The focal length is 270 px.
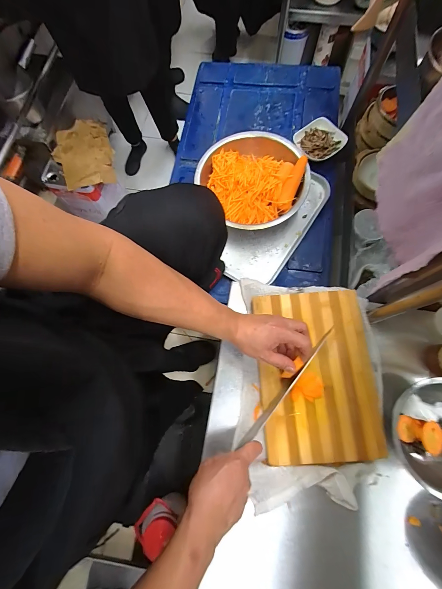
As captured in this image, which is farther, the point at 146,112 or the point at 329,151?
the point at 146,112

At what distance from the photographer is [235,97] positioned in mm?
1089

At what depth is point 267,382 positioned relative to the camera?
19.33 inches

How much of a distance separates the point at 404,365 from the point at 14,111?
171.7 centimetres

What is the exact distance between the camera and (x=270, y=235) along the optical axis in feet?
2.883

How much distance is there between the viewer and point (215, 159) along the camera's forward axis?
0.884 meters

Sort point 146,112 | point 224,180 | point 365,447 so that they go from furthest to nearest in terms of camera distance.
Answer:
point 146,112 > point 224,180 > point 365,447

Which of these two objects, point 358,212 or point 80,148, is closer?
point 358,212

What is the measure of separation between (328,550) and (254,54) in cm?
273.8

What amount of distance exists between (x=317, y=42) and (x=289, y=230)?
1.291m

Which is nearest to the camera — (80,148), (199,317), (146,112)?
(199,317)

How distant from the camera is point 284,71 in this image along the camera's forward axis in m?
1.094

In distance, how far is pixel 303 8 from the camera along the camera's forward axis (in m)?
1.283

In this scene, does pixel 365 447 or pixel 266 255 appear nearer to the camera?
pixel 365 447

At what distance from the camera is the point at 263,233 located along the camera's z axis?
88.1cm

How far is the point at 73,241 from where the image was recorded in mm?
261

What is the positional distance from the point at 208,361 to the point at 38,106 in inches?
60.88

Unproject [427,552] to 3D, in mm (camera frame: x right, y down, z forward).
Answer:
(337, 422, 437)

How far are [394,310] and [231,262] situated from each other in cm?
50.8

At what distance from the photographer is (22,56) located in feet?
4.179

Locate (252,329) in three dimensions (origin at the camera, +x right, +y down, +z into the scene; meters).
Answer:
(0.049, 0.055, 0.415)

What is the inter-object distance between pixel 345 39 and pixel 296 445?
192.2 cm

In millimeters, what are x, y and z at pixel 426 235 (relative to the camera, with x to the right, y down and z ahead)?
(327, -95, 425)
